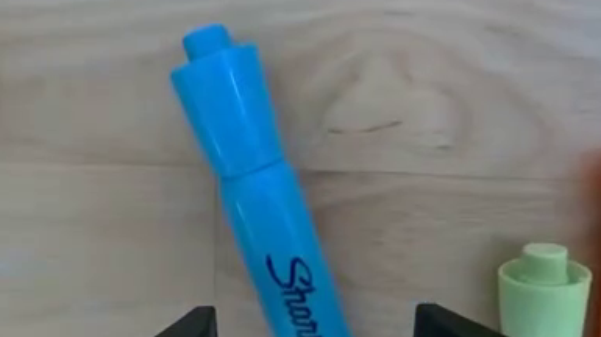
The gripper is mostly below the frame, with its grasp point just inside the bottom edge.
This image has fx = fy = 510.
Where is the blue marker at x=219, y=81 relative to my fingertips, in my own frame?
1.8 cm left, then 5.0 cm up, then 0.7 cm back
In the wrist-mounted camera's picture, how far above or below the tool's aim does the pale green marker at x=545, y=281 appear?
1.0 cm up
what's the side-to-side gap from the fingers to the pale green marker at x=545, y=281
4.9 cm right
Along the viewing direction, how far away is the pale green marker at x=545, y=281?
about 10.5 cm
